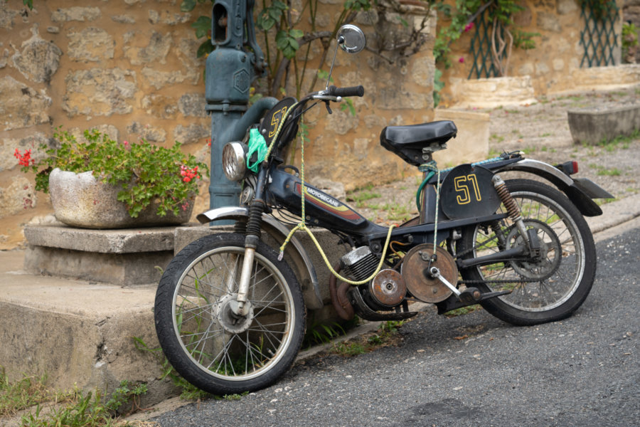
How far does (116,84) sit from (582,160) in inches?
188

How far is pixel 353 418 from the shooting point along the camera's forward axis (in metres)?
2.38

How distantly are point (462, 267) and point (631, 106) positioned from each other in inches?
248

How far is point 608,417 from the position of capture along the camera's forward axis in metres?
2.14

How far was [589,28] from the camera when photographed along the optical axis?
1325cm

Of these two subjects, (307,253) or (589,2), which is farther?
(589,2)

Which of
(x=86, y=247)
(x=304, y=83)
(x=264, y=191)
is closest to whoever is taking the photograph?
(x=264, y=191)

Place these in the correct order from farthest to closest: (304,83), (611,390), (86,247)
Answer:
(304,83) > (86,247) > (611,390)

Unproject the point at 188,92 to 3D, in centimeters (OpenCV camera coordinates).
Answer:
(-99, -91, 505)

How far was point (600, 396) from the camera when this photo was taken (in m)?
2.31

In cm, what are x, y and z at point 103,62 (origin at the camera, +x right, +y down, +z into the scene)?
(-152, -105, 470)

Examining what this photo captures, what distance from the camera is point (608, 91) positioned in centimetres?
1191

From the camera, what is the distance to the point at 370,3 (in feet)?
18.6

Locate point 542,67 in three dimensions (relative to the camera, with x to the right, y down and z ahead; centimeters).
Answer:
(420, -276, 1268)

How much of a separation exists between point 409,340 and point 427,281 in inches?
15.7

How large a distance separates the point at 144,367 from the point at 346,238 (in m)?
1.06

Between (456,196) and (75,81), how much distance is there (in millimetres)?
2859

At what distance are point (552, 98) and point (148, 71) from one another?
8.77m

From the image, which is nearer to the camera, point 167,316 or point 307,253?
point 167,316

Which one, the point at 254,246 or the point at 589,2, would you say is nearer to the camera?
the point at 254,246

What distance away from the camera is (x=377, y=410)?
2420mm

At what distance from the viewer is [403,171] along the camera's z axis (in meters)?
6.60

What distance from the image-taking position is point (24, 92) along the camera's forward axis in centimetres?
443
